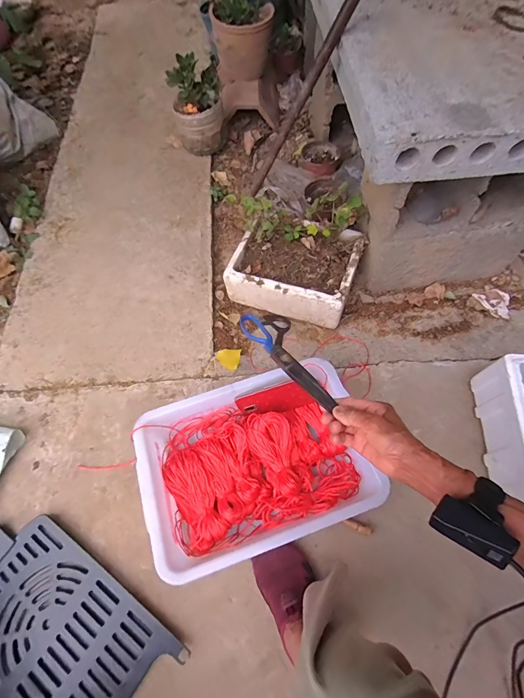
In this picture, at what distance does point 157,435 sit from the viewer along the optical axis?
29.02 inches

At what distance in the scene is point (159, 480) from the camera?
671 mm

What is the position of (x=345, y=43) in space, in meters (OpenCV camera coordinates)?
(0.164, -0.598, 0.690)

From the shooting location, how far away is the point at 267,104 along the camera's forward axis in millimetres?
1260

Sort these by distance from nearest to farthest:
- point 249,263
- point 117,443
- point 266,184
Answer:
point 117,443 → point 249,263 → point 266,184

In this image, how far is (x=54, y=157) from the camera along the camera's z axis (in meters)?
1.24

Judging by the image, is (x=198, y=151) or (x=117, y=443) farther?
(x=198, y=151)

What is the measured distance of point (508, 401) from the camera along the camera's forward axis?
660mm

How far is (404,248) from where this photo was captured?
0.82 metres

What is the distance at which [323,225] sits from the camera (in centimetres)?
91.6

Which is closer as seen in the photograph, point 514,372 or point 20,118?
point 514,372

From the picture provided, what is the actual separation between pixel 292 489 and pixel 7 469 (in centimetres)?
59.6

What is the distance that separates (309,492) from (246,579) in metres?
0.19

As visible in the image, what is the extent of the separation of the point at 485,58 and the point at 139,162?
1.01m

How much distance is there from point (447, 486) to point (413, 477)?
36 millimetres

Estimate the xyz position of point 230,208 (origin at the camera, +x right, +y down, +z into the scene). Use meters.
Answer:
(-0.099, -0.444, 1.113)

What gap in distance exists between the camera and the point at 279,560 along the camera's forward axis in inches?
24.35

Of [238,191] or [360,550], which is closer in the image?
[360,550]

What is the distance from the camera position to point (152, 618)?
0.60 meters

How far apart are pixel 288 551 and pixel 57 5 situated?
2.58 meters

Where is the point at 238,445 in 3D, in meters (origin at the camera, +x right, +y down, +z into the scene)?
(-0.045, 0.189, 0.689)

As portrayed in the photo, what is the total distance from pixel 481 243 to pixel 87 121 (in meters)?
1.39

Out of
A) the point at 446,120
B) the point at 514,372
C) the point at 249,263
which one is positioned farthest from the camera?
the point at 249,263
